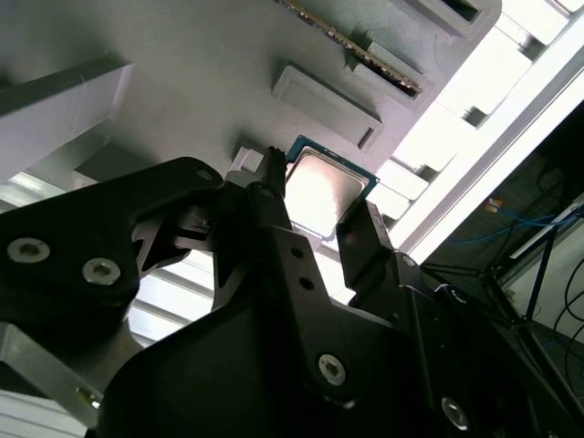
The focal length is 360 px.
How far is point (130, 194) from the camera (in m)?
0.092
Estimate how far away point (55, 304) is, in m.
0.063
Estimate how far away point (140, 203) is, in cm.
9.0
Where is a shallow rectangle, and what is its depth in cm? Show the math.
Position in the image: (323, 104)
Edges: (279, 78), (377, 137)
Size in pixels = √((377 - 279)² + (137 - 78)²) = 114 px
Actual size ≈ 5.8 cm
Distance from the camera = focal length × actual size / size in pixels = 360 × 5.8 / 114 = 18.3 cm
